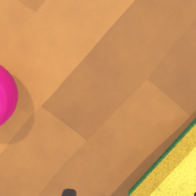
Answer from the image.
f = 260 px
depth of point column 5, row 41:
19.4 cm
more remote of point column 52, row 0 and point column 85, row 184:
point column 85, row 184
deeper object, point column 158, row 194 vs point column 123, row 195:
point column 123, row 195
distance camera to point column 49, row 168:
22.1 cm
camera-to-point column 26, row 103 distance:
20.6 cm
